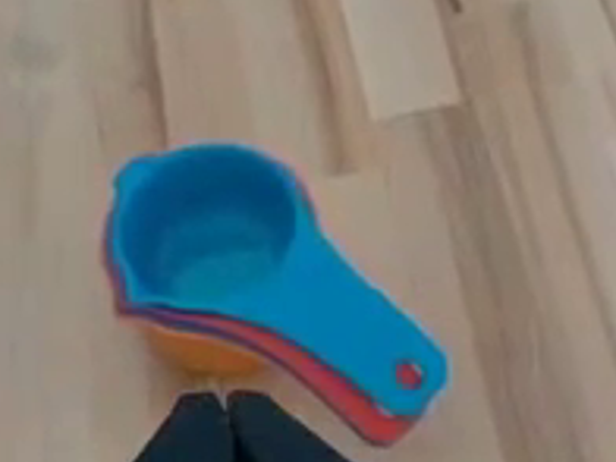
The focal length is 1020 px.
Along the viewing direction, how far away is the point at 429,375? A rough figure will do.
~36 cm

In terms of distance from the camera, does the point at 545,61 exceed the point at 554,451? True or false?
True

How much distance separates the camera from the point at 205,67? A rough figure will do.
~50 cm

